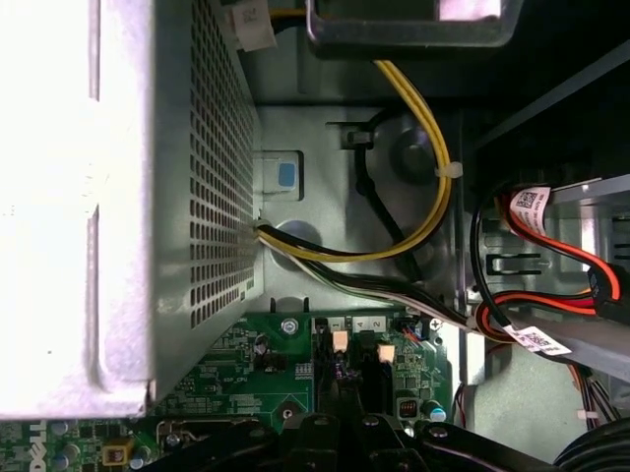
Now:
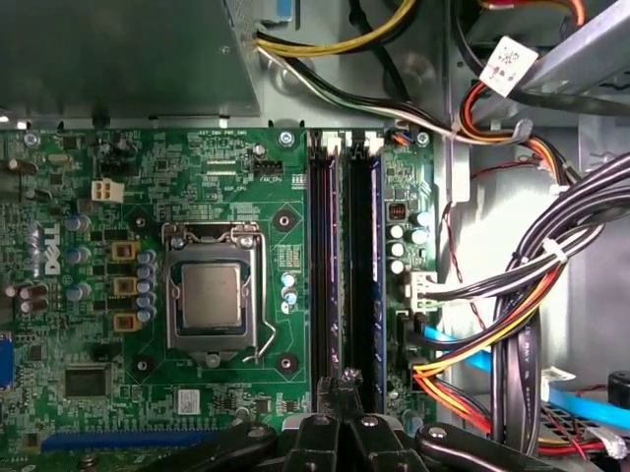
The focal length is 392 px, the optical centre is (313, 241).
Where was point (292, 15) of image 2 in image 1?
[296, 184]
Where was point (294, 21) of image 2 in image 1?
[298, 190]
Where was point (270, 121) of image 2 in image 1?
[272, 300]
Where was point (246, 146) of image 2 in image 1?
[246, 333]
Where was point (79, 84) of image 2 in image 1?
hidden
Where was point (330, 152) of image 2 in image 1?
[336, 347]
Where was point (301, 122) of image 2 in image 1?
[305, 300]
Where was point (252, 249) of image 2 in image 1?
hidden
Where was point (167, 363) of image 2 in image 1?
out of view
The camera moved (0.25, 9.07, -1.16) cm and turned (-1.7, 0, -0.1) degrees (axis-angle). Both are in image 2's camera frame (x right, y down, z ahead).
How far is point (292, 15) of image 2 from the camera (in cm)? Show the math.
In image 1: (296, 184)
Lens distortion: small
Without the rotation = (296, 184) rotated by (1.7, 0, 0.1) degrees = (296, 172)
Shift in y = 172 - 15 = 157 px
Pixels from centre = 172 - 241 = -69 px
Depth = (focal length * move down - pixels from centre * move ahead) / shift = (392 * 9.07 - (-69) * (-1.16)) / 157 = (3555.44 - 80.04) / 157 = 3475.4 / 157 = 22.1 cm
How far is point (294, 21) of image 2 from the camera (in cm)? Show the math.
In image 1: (298, 190)
Lens distortion: small
Without the rotation = (298, 190) rotated by (1.7, 0, 0.1) degrees = (298, 178)
Shift in y = 178 - 21 = 157 px
Pixels from centre = 178 - 241 = -63 px
Depth = (focal length * move down - pixels from centre * move ahead) / shift = (392 * 9.07 - (-63) * (-1.16)) / 157 = (3555.44 - 73.08) / 157 = 3482.36 / 157 = 22.2 cm
